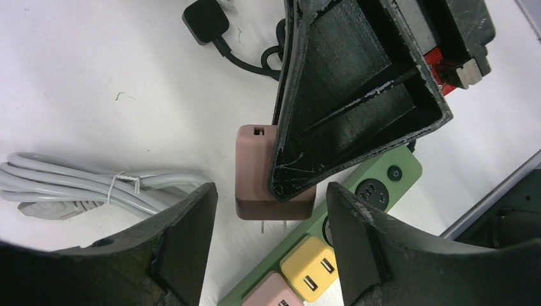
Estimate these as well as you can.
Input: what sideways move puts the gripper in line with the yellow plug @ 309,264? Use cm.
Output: right: 2.7 cm
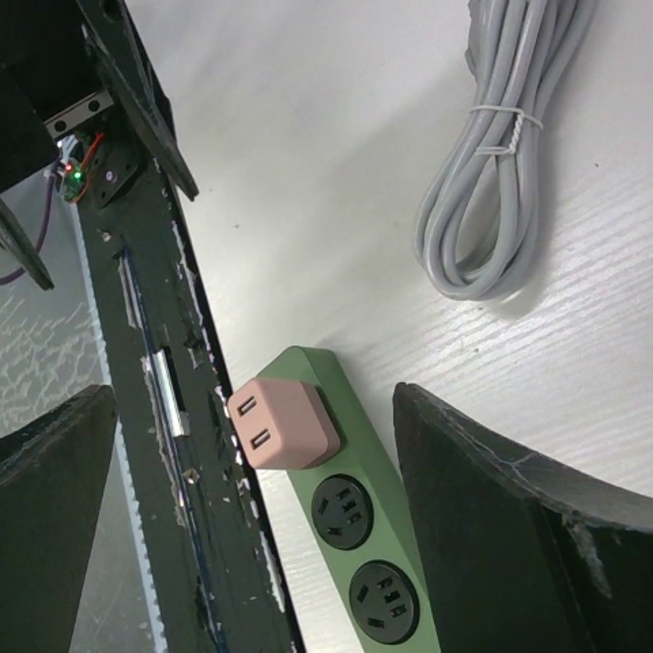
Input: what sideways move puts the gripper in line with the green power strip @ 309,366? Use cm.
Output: right: 3.0 cm
